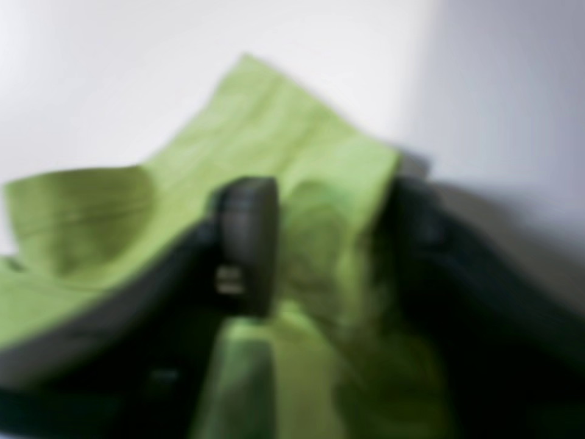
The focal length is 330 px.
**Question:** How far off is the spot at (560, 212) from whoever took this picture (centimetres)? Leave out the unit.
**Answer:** 10.8

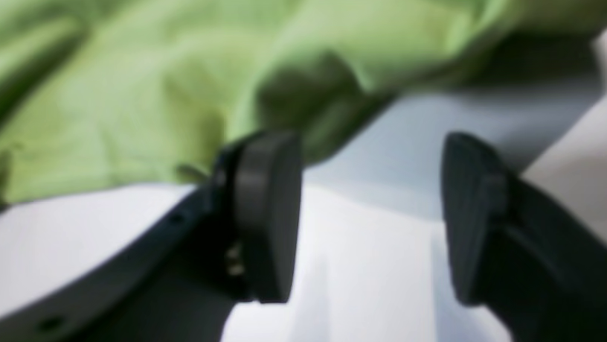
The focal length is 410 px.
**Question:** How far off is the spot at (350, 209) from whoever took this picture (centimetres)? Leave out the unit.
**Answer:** 18.5

